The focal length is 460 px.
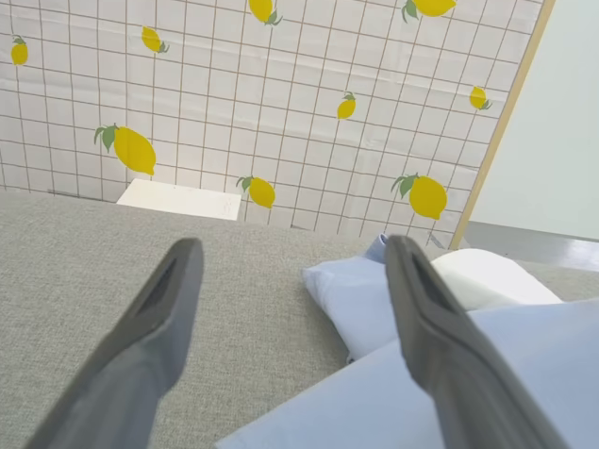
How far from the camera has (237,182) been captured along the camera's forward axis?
2.987 ft

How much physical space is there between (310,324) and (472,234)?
99.7 centimetres

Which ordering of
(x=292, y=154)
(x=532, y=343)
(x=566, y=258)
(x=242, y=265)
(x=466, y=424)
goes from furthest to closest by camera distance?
(x=566, y=258) > (x=292, y=154) > (x=242, y=265) > (x=532, y=343) > (x=466, y=424)

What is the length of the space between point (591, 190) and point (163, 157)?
1017 mm

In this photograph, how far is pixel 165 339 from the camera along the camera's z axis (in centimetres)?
8.0

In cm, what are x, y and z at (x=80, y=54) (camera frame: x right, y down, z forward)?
(-38.4, -30.0, 77.6)

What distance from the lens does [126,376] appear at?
0.07 m

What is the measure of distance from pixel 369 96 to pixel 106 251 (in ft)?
2.05

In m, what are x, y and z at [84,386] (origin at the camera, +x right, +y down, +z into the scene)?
(-0.033, 0.024, 0.068)

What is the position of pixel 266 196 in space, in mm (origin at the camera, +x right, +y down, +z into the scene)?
(-69, -58, 928)

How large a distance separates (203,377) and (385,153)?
716 millimetres

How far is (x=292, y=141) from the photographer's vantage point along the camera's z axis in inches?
34.34

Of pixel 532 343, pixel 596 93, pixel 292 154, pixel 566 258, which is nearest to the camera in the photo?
pixel 532 343

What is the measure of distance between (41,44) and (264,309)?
2.394 feet

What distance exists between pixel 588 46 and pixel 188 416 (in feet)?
3.64

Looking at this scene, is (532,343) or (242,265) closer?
(532,343)

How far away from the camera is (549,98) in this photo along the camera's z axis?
3.391 ft

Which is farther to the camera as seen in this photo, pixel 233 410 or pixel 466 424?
pixel 233 410

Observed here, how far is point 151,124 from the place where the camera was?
846 mm

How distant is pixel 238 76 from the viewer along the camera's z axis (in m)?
0.81

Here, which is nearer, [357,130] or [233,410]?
[233,410]

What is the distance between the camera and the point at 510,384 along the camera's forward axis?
0.228ft

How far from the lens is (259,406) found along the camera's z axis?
9.30 inches
